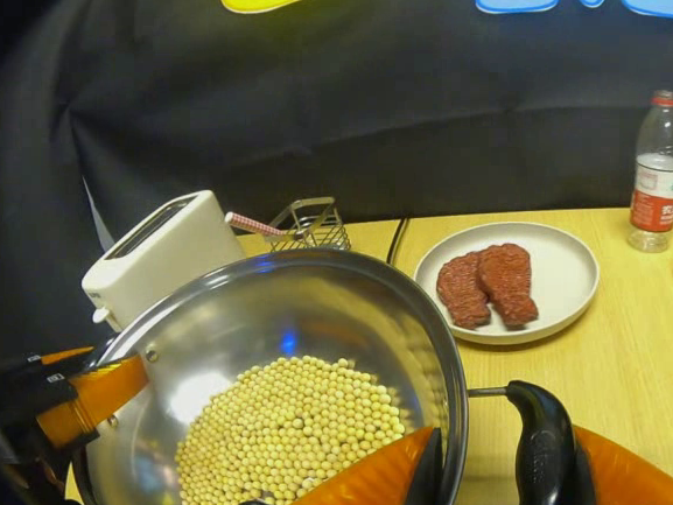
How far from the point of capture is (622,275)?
0.33 meters

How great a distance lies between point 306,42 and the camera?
1.636ft

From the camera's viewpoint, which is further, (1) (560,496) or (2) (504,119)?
(2) (504,119)

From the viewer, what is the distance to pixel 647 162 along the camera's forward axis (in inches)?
11.67

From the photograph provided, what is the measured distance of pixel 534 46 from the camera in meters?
0.39

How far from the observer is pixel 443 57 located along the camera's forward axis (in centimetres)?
44.7

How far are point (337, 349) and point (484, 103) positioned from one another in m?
0.43

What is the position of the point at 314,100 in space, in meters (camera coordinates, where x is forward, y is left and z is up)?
(0.554, 0.055, 0.265)

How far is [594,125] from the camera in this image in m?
0.41

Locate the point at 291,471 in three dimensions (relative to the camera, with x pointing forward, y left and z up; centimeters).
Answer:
(18.1, 4.0, -13.5)

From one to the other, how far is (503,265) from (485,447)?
0.740 ft

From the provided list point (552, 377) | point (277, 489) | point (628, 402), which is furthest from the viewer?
point (552, 377)

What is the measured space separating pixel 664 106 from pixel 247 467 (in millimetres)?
523

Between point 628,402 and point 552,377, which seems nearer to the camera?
point 628,402

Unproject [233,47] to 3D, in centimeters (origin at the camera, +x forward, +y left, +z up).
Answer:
(53.8, 22.0, 38.3)

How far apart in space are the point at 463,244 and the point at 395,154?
207 mm

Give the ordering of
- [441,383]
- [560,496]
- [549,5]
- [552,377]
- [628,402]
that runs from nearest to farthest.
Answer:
[560,496] → [441,383] → [628,402] → [552,377] → [549,5]

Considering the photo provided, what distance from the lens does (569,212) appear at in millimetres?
469

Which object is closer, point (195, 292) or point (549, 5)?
point (195, 292)

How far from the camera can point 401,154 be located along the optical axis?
55.1cm

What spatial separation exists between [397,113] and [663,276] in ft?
1.45

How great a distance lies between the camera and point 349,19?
45.7cm

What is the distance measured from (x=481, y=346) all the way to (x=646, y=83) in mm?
467
